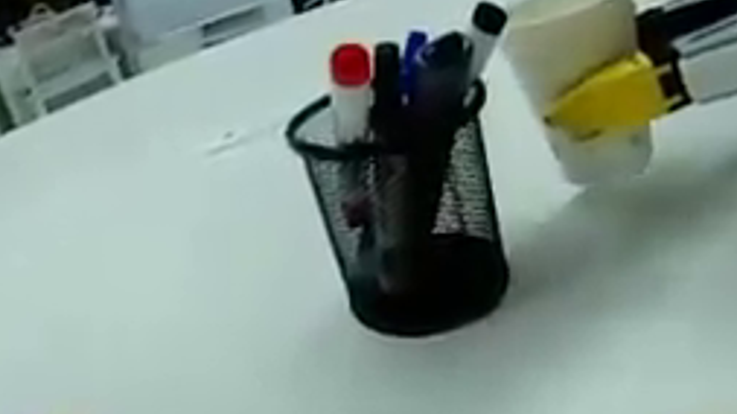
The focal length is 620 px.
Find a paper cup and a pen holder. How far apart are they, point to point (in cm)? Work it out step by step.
Paper cup: at (566, 30), depth ≈ 27.1 cm
Pen holder: at (406, 205), depth ≈ 24.5 cm
Difference across the image ≈ 10.6 cm
Depth difference = 27.1 - 24.5 = 2.6 cm
Distance = √(difference across the image² + depth difference²) = √(10.6² + 2.6²) = 10.9 cm
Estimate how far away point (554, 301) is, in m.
0.270
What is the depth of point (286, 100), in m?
0.676
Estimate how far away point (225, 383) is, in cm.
26.9
